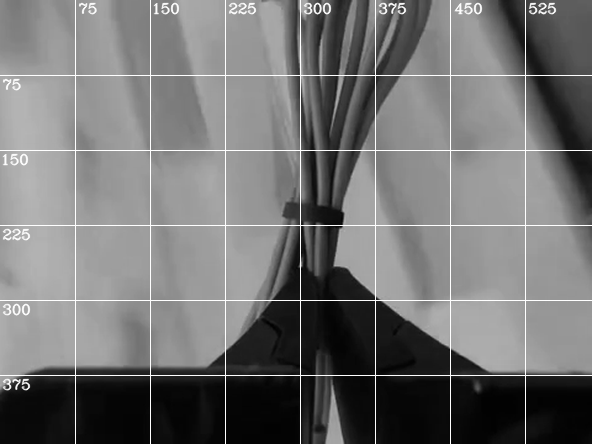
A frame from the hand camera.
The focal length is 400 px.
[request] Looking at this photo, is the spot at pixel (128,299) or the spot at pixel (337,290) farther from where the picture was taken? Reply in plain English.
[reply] Farther: the spot at pixel (128,299)
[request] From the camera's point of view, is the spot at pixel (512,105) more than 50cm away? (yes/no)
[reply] no
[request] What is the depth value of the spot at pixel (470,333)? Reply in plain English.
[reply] Around 18cm.
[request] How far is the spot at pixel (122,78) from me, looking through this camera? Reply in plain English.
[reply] 22cm from the camera.
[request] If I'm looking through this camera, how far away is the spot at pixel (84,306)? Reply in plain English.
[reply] Roughly 20cm from the viewpoint.
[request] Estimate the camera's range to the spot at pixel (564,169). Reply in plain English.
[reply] About 19cm from the camera.
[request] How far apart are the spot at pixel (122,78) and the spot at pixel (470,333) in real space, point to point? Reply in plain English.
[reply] Close to 23cm.
